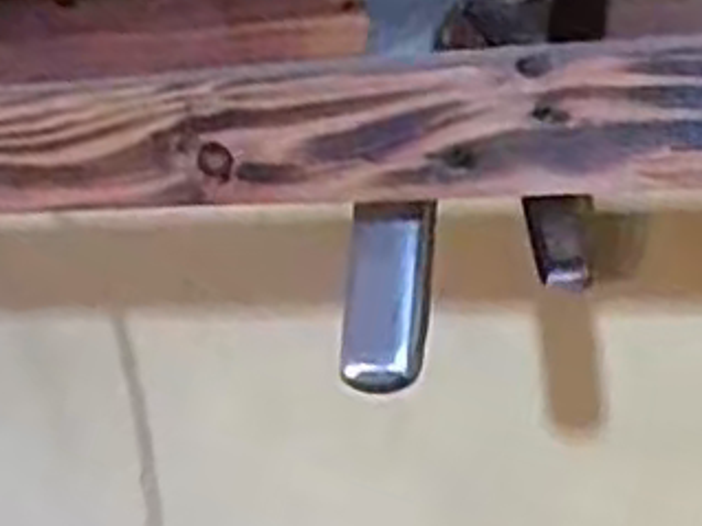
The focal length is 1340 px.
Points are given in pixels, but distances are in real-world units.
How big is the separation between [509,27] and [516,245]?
12.3 cm

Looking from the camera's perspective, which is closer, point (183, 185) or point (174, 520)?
point (183, 185)

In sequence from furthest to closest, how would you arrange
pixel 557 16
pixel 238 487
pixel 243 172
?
pixel 238 487 > pixel 557 16 > pixel 243 172

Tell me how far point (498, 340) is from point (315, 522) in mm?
147

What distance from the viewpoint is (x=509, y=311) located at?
577 mm

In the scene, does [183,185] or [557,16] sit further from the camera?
[557,16]

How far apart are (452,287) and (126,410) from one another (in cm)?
20.1

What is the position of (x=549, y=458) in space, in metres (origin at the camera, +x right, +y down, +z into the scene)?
(0.088, 0.087, 0.593)

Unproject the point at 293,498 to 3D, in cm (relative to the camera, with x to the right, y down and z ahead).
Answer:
(-2.7, 11.4, 66.1)

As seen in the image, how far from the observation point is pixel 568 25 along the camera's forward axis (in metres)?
0.49

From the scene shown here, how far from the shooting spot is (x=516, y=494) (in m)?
0.61

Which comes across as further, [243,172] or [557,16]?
[557,16]

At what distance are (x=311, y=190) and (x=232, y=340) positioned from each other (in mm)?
284

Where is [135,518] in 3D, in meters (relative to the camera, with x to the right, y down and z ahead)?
(-0.110, 0.131, 0.712)

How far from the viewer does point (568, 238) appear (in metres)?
0.53

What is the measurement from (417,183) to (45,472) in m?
0.45

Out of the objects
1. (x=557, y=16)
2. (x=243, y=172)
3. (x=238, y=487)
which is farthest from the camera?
(x=238, y=487)

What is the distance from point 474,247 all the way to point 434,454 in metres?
0.11

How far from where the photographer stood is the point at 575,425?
0.58m

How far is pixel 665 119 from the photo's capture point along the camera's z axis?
311 mm

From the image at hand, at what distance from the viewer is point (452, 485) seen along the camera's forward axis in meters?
0.62

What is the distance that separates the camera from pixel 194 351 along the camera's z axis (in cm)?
64.4

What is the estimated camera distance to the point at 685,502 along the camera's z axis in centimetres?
57.4
